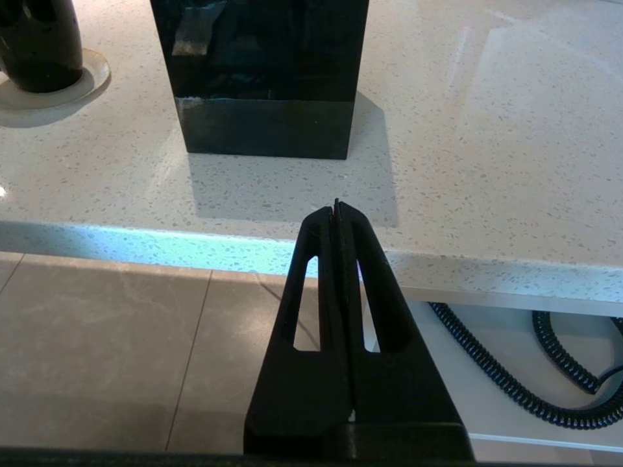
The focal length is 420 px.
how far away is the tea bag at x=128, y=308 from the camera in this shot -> no tea bag in this image
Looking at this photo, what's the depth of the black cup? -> ~34.1 cm
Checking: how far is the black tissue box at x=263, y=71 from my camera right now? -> ~27.3 cm
